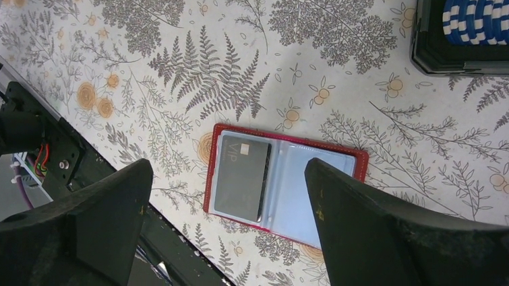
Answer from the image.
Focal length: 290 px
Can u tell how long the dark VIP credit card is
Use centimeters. Probably 8.5 centimeters.
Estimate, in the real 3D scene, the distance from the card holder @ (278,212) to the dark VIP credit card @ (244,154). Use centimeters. I'd say 6.8 centimeters.
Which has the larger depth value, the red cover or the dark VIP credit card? That would be the dark VIP credit card.
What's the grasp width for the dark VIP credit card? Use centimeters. Best guess: 5.4 centimeters.
